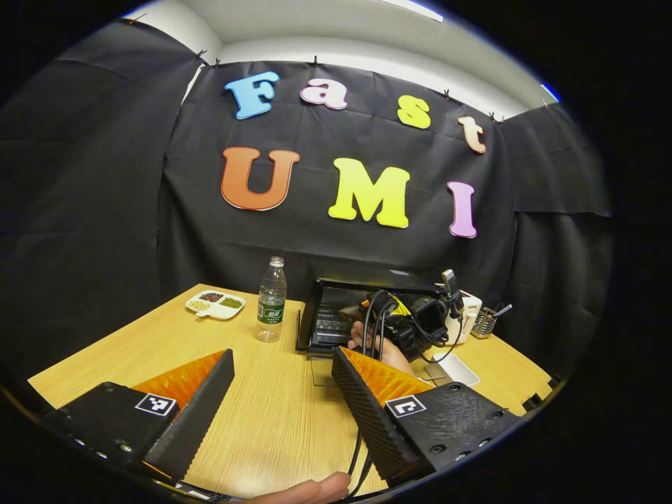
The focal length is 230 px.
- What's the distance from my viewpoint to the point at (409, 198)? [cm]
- about 95 centimeters
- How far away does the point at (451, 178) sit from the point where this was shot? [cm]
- about 97 centimeters
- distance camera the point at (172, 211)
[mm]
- about 714 millimeters
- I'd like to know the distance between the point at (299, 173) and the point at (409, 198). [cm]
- about 50 centimeters
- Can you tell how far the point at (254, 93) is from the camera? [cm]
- about 75 centimeters
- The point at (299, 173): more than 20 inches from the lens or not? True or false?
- true
